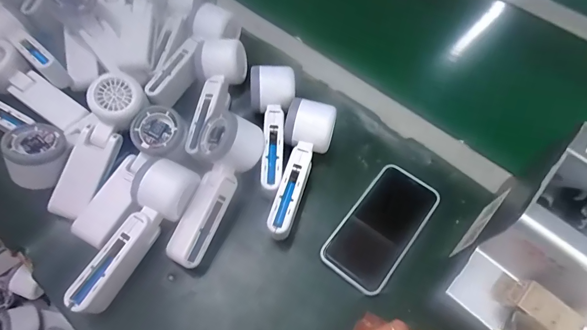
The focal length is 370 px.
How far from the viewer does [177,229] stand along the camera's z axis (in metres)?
0.39

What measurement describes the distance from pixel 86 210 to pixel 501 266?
0.41 metres

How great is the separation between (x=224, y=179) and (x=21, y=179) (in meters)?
0.22

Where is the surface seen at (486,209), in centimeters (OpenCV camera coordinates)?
(22.0, 5.1, 41.5)

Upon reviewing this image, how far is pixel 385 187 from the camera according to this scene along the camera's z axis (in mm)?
429

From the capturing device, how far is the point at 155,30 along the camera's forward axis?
0.48 metres

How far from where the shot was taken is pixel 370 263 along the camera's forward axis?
0.39m

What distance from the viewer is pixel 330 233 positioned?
1.337ft

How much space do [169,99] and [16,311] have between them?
1.617ft

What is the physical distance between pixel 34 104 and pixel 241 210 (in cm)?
28.9

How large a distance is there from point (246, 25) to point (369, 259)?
37.1 cm

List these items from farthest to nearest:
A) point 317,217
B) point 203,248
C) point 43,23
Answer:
point 43,23, point 317,217, point 203,248

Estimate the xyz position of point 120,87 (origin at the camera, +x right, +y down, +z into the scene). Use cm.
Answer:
(-18.8, -8.4, 40.1)

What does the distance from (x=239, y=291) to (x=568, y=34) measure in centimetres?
63.3

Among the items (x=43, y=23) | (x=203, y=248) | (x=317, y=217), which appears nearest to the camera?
(x=203, y=248)

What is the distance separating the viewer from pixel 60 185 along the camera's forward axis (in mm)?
392

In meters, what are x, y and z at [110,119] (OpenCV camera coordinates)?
(-0.197, -0.050, 0.399)

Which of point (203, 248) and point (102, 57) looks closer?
point (203, 248)

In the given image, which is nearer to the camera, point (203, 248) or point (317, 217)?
point (203, 248)

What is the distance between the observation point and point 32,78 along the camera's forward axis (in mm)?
448

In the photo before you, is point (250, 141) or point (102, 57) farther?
point (102, 57)

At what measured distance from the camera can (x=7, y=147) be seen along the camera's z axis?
382mm

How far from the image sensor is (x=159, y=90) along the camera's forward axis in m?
0.45
